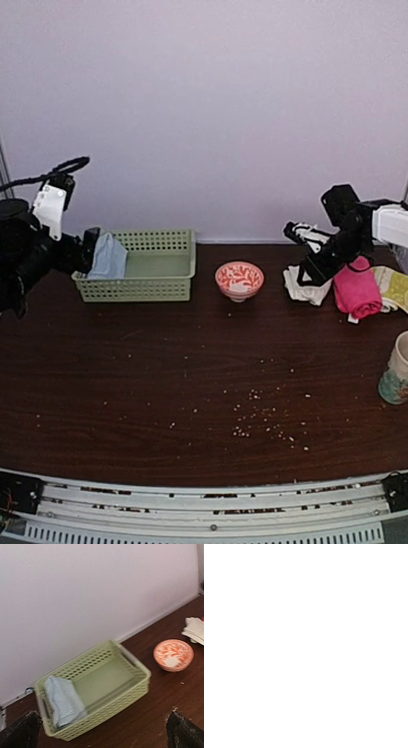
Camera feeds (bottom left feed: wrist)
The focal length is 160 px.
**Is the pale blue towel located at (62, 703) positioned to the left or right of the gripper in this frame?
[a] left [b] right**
[a]

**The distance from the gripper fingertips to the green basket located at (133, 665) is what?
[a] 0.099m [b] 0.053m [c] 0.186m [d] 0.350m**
[d]

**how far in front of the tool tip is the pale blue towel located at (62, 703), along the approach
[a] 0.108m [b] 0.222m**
[b]

